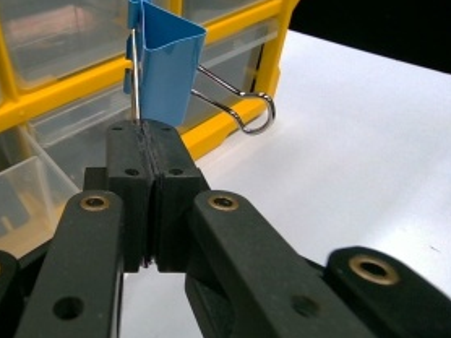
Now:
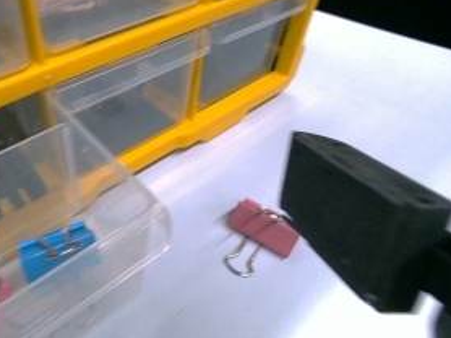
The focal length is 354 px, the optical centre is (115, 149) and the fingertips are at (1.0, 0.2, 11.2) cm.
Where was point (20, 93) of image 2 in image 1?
out of view
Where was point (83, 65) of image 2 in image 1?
[56, 101]
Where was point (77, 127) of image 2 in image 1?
[48, 160]
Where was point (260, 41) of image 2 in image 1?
[238, 65]
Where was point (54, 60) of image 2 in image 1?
[28, 97]
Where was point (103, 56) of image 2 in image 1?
[75, 91]
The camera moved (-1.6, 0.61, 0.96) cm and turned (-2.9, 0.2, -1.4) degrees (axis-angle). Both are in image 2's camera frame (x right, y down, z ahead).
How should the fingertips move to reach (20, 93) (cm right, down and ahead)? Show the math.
Same point in image 1: out of view, so can't triangulate
Depth: about 17.7 cm
Right of the camera = (x - centre x) * depth / focal length = (20 - 115) * 17.7 / 354 = -4.8 cm
Down from the camera = (y - centre y) * depth / focal length = (93 - 149) * 17.7 / 354 = -2.8 cm
Offset = (right, down, depth) - fingertips = (-4.8, -2.8, 17.7) - (1.0, 0.2, 11.2) = (-5.8, -3.0, 6.5) cm
Between the fingers? no
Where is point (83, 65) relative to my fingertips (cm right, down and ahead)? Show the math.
Same point in image 1: (56, 101)
Lens distortion: small
Corrected for the turn = (56, 101) rotated by (2.9, -0.2, 1.4) degrees = (56, 81)
Disparity in x = 56 - 83 = -27 px
Pixels from centre = 56 - 115 = -59 px
Depth = (focal length * move right - pixels from centre * move ahead) / disparity = (354 * (-1.6) - (-59) * 0.96) / (-27) = (-566.4 - (-56.64)) / (-27) = -509.76 / (-27) = 18.9 cm
Right of the camera = (x - centre x) * depth / focal length = (83 - 115) * 18.9 / 354 = -1.7 cm
Down from the camera = (y - centre y) * depth / focal length = (65 - 149) * 18.9 / 354 = -4.5 cm
Offset = (right, down, depth) - fingertips = (-1.7, -4.5, 18.9) - (1.0, 0.2, 11.2) = (-2.7, -4.7, 7.7) cm
Between the fingers? no
